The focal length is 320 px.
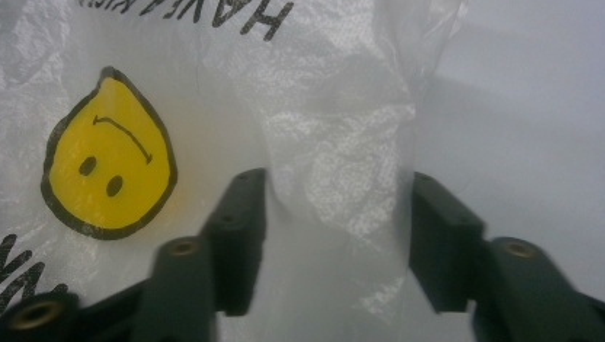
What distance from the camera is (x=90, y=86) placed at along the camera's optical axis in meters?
0.21

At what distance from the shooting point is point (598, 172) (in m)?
0.14

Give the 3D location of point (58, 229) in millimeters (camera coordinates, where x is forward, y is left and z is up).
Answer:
(171, 134, -32)

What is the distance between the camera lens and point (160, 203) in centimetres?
16.7

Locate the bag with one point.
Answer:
(335, 141)

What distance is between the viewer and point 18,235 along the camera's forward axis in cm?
17.3

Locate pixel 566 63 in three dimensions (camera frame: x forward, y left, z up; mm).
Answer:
(168, -141, 57)

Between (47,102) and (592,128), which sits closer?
(592,128)

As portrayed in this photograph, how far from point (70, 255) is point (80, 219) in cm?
1.9

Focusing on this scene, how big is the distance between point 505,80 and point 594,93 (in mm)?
40

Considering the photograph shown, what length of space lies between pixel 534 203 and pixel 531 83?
68mm

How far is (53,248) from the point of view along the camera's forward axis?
0.17m

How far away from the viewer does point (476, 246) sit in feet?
0.23

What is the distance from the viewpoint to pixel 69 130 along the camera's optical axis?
19.7cm

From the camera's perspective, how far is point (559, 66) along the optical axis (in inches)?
6.62

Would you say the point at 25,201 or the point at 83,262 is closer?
the point at 83,262

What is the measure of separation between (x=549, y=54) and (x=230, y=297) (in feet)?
0.67

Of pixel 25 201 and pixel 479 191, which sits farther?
pixel 25 201
